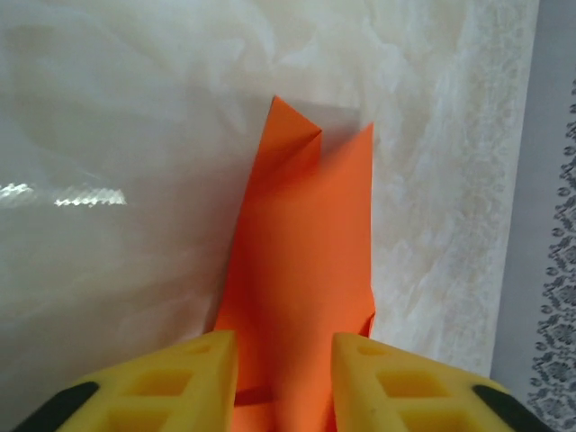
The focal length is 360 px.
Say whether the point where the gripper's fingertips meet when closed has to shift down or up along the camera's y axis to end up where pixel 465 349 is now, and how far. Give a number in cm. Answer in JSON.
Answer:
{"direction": "down", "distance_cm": 9.7}

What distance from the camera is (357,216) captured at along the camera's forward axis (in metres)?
0.156

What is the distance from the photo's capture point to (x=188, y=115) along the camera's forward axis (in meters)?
0.090

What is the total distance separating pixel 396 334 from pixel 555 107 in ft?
1.626

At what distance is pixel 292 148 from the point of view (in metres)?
0.122

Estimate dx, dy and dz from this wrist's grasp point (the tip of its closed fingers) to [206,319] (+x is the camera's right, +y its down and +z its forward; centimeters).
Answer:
(-2.3, -0.5, 0.9)

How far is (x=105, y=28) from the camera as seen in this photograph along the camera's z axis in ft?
0.239

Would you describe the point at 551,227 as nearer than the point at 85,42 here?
No

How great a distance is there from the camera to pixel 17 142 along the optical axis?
0.211ft

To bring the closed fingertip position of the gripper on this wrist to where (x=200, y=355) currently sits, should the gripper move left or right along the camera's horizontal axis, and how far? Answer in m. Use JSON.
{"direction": "left", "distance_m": 0.018}

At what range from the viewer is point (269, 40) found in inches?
4.23

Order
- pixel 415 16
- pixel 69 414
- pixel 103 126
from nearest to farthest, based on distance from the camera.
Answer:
1. pixel 69 414
2. pixel 103 126
3. pixel 415 16

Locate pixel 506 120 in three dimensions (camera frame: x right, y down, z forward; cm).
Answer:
(23.3, -10.3, 36.4)

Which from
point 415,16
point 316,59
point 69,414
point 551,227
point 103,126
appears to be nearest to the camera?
point 69,414

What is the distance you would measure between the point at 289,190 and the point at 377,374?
0.066m

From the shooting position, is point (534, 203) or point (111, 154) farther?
point (534, 203)

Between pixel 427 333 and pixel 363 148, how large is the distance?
0.167 meters

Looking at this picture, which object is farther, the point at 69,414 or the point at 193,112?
the point at 193,112

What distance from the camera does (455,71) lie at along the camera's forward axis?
234 millimetres

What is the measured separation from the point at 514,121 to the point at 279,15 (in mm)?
392

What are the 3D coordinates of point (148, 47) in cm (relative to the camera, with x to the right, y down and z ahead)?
(-3.0, -3.9, 8.0)

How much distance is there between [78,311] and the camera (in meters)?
0.076

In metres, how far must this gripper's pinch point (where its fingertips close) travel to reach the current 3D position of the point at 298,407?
0.044

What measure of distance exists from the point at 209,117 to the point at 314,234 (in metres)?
0.056

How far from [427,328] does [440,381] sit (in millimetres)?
211

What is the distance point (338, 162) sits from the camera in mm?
141

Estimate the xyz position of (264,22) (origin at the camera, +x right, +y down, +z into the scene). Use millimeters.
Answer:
(-5, -59, 105)
